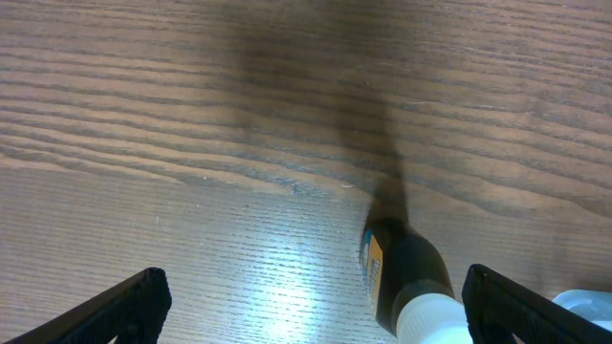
Input: how much the gripper must go left-right, up-down and front-back for touching the white cap (cm)? Return JSON. Positive means right and down and forward.
Output: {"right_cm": 4.3, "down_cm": 2.0, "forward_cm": 0.2}
Input: The bottle at column 417, row 310: how do the jaws need to move on all three axes to get there (cm)? Return JSON. Positive means right and down and forward.
Output: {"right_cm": 4.1, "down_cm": 2.3, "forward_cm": 0.9}
